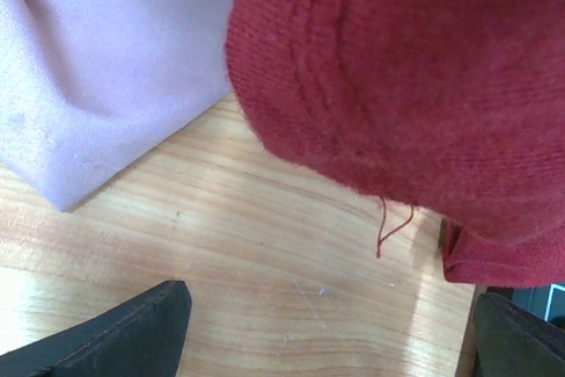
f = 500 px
How far in the gripper's pointing direction does the pink garment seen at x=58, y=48 lie beyond the fingertips?
40 mm in the pointing direction.
gripper to the pink garment: go left or go right?
Left, judging by the image.
